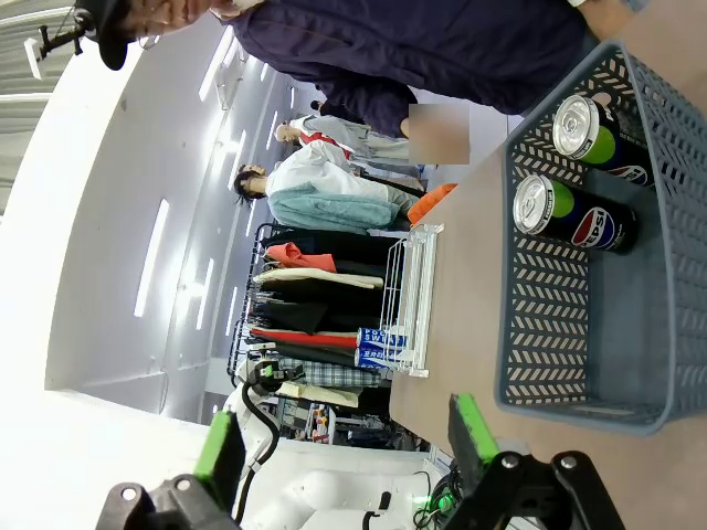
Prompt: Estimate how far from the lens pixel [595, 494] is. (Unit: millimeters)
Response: 79mm.

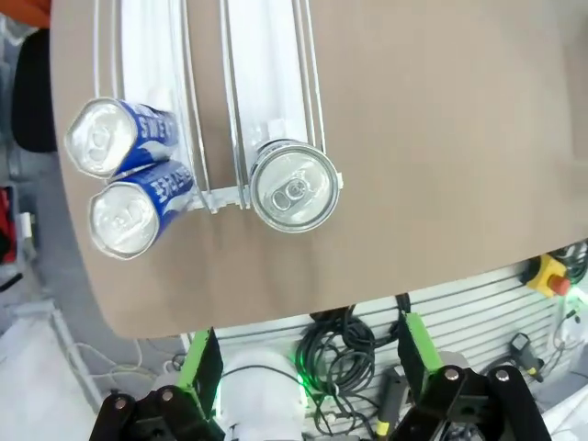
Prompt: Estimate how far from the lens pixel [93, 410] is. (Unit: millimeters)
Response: 1373mm.

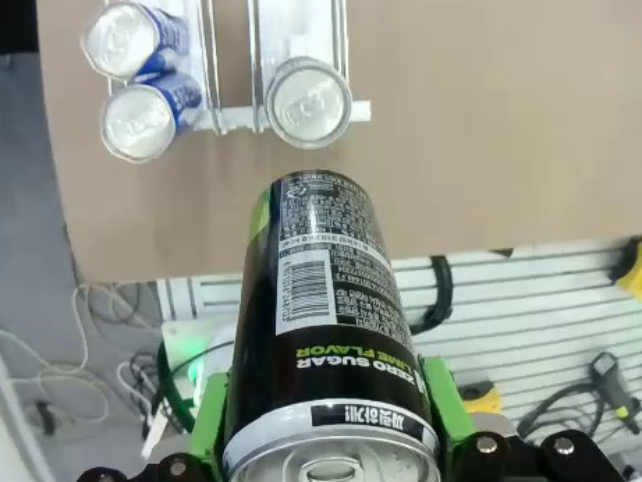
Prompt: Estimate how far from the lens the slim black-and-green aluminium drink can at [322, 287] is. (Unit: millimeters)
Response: 143mm.

